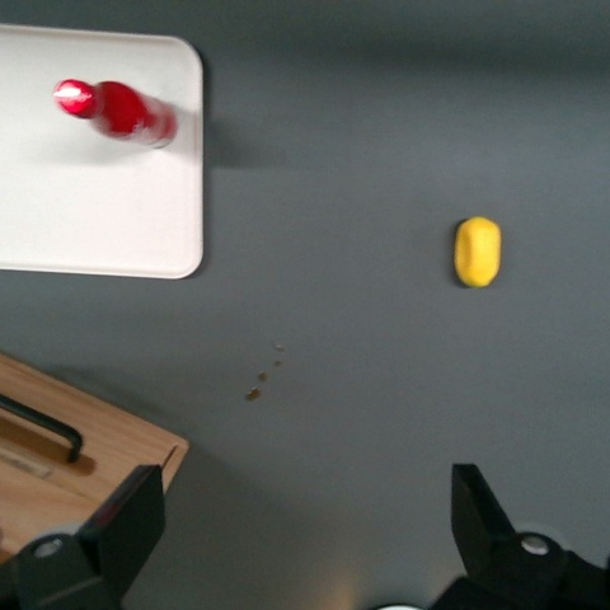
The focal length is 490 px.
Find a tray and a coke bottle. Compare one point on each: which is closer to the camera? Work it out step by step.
Tray: at (36, 189), depth ~ 56.6 cm
Coke bottle: at (117, 111), depth ~ 42.4 cm
Depths: 42.4 < 56.6
Answer: coke bottle
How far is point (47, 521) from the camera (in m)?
0.431
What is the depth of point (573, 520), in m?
0.694
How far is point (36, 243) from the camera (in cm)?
58.0
